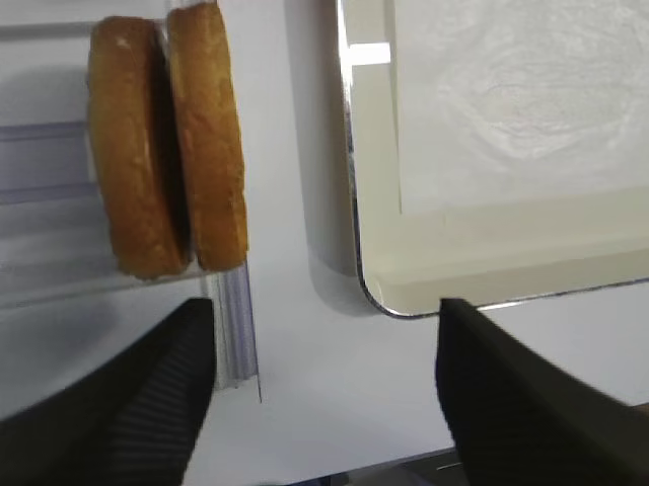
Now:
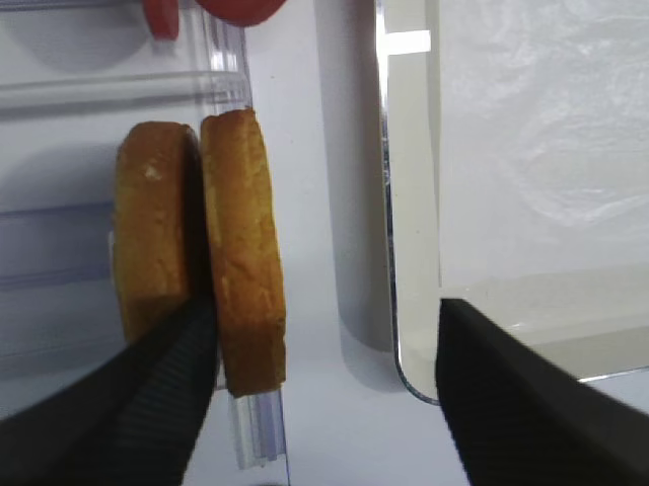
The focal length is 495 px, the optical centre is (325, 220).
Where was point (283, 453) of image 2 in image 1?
[255, 373]
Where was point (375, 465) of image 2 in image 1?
[343, 386]
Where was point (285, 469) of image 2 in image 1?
[257, 389]
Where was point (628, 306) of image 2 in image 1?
[576, 234]
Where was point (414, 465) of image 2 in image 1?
[380, 386]
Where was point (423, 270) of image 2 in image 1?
[384, 196]
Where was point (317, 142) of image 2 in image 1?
[283, 71]
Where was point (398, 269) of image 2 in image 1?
[360, 194]
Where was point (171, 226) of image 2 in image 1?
[140, 87]
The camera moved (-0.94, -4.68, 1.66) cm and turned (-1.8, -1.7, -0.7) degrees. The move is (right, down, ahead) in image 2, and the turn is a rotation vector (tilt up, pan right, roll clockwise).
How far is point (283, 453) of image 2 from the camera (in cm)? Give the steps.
Same point in image 1: (255, 373)
Lens distortion: small
Corrected for the turn = (255, 373) rotated by (1.8, 1.7, 0.7) degrees = (269, 355)
Shift in y = 355 - 453 = -98 px
Pixels from centre = 355 - 220 = 135 px
Depth = (focal length * move down - pixels from centre * move ahead) / shift = (495 * (-4.68) - 135 * 1.66) / (-98) = (-2316.6 - 224.1) / (-98) = -2540.7 / (-98) = 25.9 cm
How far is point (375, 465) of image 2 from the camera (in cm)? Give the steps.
Same point in image 1: (343, 386)
Lens distortion: small
Corrected for the turn = (343, 386) rotated by (1.8, 1.7, 0.7) degrees = (356, 369)
Shift in y = 369 - 465 = -96 px
Pixels from centre = 369 - 220 = 149 px
Depth = (focal length * move down - pixels from centre * move ahead) / shift = (495 * (-4.68) - 149 * 1.66) / (-96) = (-2316.6 - 247.34) / (-96) = -2563.94 / (-96) = 26.7 cm
